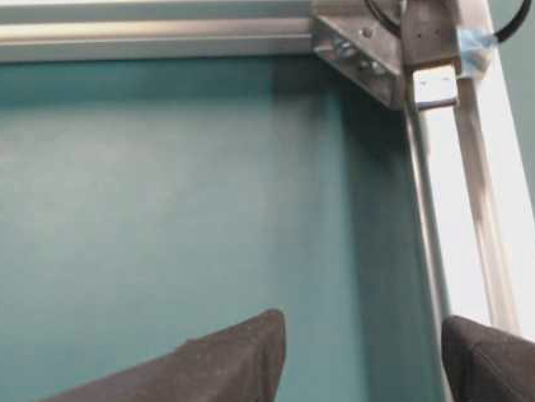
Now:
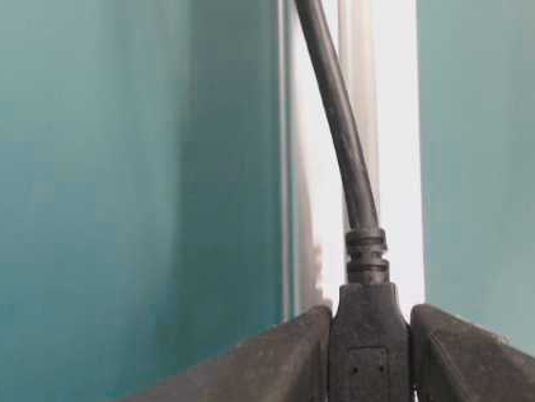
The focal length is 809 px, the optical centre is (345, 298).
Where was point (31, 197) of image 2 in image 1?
out of view
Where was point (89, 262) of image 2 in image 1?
out of view
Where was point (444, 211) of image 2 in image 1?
out of view
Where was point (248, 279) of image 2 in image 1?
out of view
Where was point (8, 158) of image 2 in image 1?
out of view
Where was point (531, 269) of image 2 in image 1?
out of view
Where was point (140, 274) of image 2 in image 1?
out of view
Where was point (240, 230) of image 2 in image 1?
out of view
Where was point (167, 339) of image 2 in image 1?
out of view
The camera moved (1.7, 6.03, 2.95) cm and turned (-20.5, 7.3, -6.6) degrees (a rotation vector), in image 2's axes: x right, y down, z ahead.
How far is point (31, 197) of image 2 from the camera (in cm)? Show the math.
Same point in image 1: out of view, so can't triangulate
Depth ≈ 18.8 cm
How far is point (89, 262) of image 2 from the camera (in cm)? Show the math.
Same point in image 1: out of view, so can't triangulate
Depth ≈ 19.0 cm
